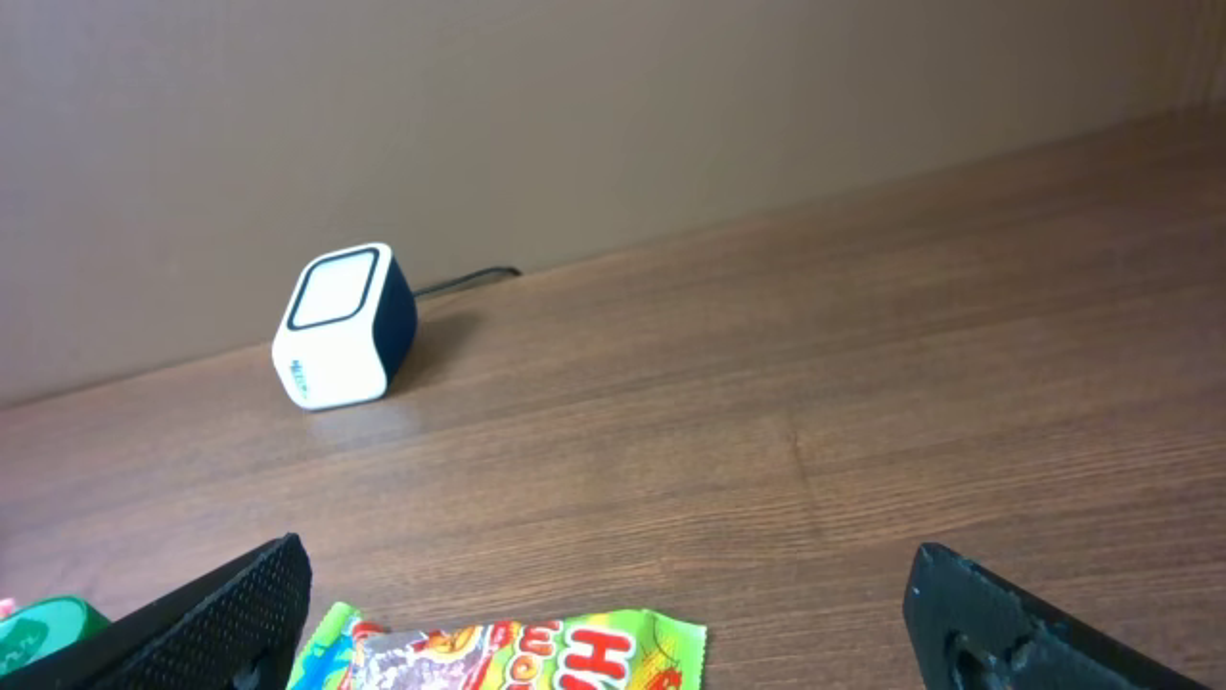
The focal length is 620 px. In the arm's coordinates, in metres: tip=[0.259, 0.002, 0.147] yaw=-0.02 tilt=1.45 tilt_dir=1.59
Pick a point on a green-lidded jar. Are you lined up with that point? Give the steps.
Green-lidded jar: at (58, 621)
Spot straight below the gripper: below the image
Gap right in the image ≈ -0.243 m
Gap up in the image ≈ 0.082 m
Image right, in the arm's axes = (cos(yaw), sin(yaw)) = (cos(-0.02), sin(-0.02)) = (1.000, -0.020)
Image up, in the arm's axes = (-sin(yaw), cos(yaw)) = (0.020, 1.000)
Move = gap right × image right + gap up × image up = -0.243 × (1.000, -0.020) + 0.082 × (0.020, 1.000) = (-0.241, 0.087) m
Goal = tip + move = (0.259, 0.002) + (-0.241, 0.087) = (0.018, 0.089) m
Distance to move = √((-0.241)² + 0.087²) = 0.256 m
Lined up (within 0.02 m)? 0.256 ≥ 0.02, so no
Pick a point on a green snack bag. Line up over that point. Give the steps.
Green snack bag: at (627, 650)
Spot straight below the gripper: below the image
Gap right in the image ≈ -0.030 m
Gap up in the image ≈ 0.076 m
Image right, in the arm's axes = (cos(yaw), sin(yaw)) = (cos(-0.02), sin(-0.02)) = (1.000, -0.020)
Image up, in the arm's axes = (-sin(yaw), cos(yaw)) = (0.020, 1.000)
Move = gap right × image right + gap up × image up = -0.030 × (1.000, -0.020) + 0.076 × (0.020, 1.000) = (-0.028, 0.077) m
Goal = tip + move = (0.259, 0.002) + (-0.028, 0.077) = (0.231, 0.079) m
Distance to move = √((-0.028)² + 0.077²) = 0.082 m
Lined up before the move (within 0.02 m)? 0.082 ≥ 0.02, so no
